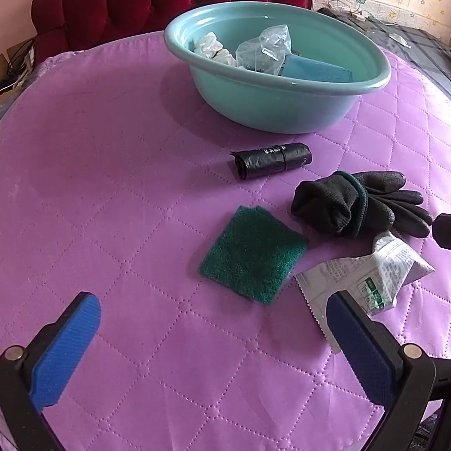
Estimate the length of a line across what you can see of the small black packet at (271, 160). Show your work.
True span ~ 2.5 cm
Edge pixels: (270, 146), (273, 173)
Apparent span = sqrt((273 - 270)**2 + (173 - 146)**2) = 27 px
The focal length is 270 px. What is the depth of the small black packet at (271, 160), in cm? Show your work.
Distance from the camera = focal length * true span / apparent span = 270 * 2.5 / 27 = 25.0 cm
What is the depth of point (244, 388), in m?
0.169
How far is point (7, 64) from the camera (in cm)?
91.6
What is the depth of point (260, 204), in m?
0.249
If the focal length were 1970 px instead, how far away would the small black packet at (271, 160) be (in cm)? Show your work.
Distance from the camera = focal length * true span / apparent span = 1970 * 2.5 / 27 = 182.4 cm
